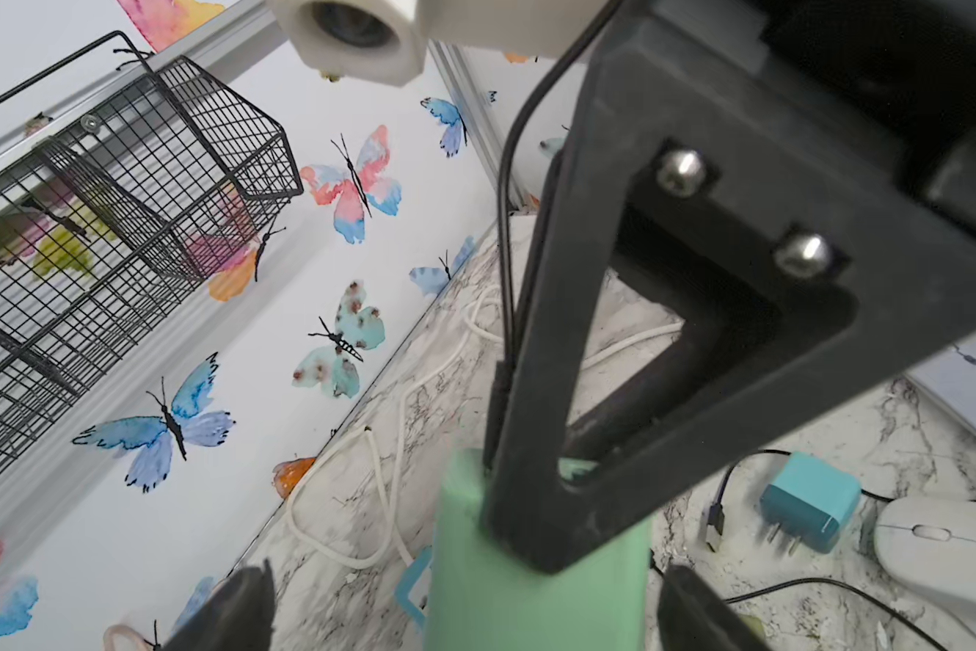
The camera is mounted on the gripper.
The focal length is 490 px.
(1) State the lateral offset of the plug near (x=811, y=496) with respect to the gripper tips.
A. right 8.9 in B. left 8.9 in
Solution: A
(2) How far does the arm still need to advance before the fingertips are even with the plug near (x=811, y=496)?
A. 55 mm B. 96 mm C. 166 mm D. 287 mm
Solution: C
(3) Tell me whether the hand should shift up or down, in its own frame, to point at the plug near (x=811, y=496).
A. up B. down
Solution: B
